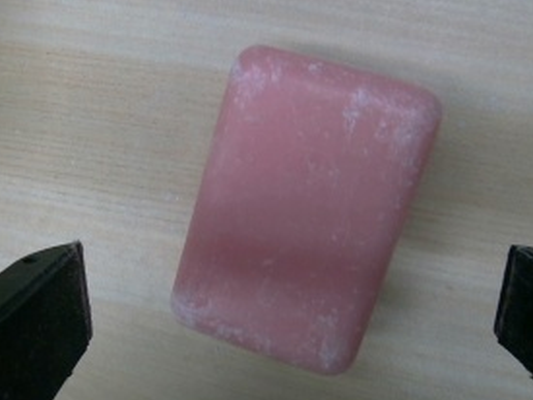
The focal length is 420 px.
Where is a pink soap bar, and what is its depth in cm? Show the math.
Pixel: (322, 140)
Edges: (251, 348), (345, 66)
Size in the image = sqrt((345 - 251)**2 + (348 - 66)**2) = 297 px
True size ~ 7.5 cm
Distance = focal length * true size / size in the image = 420 * 7.5 / 297 = 10.6 cm
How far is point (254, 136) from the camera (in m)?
0.10
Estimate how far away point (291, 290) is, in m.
0.11
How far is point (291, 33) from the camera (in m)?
0.12
